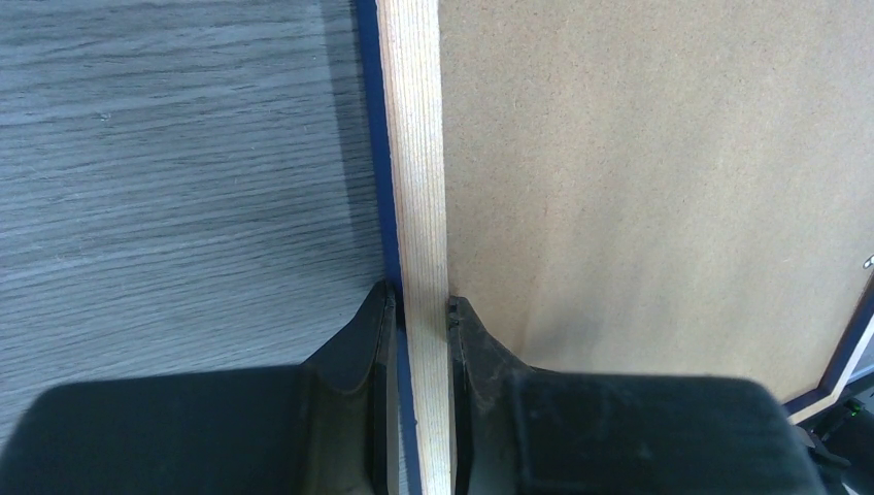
Measured left/right from the fingertips, the thin brown backing board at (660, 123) sits 85 mm right.
The forward distance from the fingertips along the tool axis to the thin brown backing board is 57 mm.
